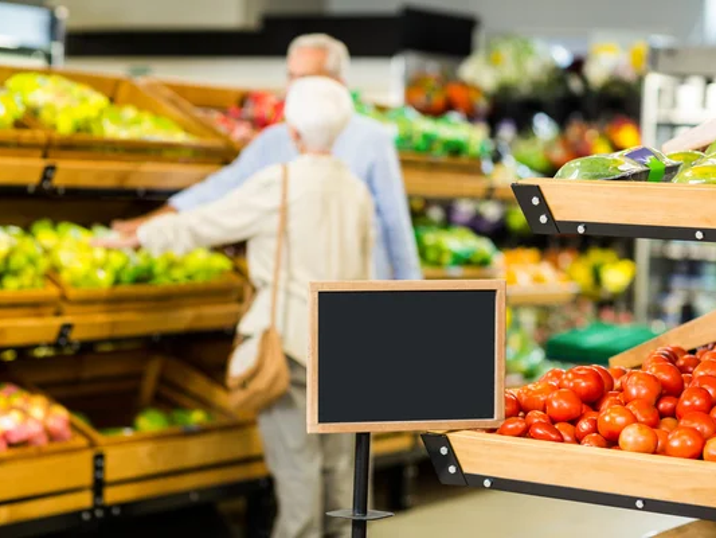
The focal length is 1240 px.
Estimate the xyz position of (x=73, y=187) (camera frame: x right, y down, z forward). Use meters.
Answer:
(-1.05, -0.30, 4.56)

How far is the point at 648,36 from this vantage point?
9.35 metres

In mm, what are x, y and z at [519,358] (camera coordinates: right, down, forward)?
(891, 494, 6845)

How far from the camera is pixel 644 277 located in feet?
30.1

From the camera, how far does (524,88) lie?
9451mm

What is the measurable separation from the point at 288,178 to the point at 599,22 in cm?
662

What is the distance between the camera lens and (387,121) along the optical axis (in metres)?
6.13

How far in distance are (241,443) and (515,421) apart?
2.60 m

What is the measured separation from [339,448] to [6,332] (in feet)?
4.09

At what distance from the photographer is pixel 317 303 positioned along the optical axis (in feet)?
7.52

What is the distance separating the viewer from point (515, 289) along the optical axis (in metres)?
6.72

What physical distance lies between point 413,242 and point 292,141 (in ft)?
2.18

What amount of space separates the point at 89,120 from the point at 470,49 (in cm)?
588

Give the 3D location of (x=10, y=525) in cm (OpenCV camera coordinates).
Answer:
(-117, 86, 416)

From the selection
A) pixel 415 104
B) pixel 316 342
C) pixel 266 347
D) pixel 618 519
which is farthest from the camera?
pixel 415 104

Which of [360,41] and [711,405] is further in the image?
[360,41]

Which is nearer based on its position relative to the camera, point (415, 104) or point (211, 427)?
point (211, 427)

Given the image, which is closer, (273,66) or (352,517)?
(352,517)

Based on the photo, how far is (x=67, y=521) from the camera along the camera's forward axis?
171 inches

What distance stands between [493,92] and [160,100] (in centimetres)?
465

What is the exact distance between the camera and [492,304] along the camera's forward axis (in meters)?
2.37

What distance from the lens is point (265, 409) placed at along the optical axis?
441 centimetres

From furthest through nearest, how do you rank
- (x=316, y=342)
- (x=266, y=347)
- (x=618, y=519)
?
(x=618, y=519), (x=266, y=347), (x=316, y=342)
